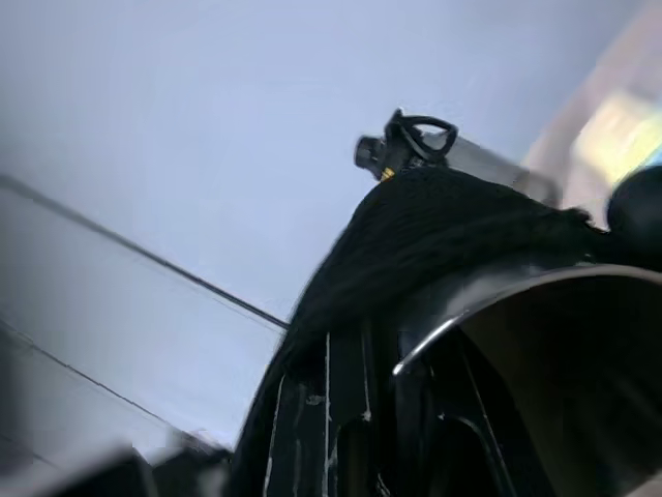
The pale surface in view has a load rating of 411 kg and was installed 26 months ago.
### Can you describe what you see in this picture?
A large black shape and a curved, shiny metal-like rim fill the lower right, with a clear container with a black looped top behind them, a pale surface crossed by dark lines, and a blurry yellowish patch at the right.

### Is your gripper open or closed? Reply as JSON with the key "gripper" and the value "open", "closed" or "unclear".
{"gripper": "unclear"}

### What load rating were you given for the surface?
The surface's load rating is 411 kg.

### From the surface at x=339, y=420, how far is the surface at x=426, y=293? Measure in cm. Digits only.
2.5

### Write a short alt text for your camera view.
Blurry close-up of dark shapes and a curved shiny rim against a pale surface.

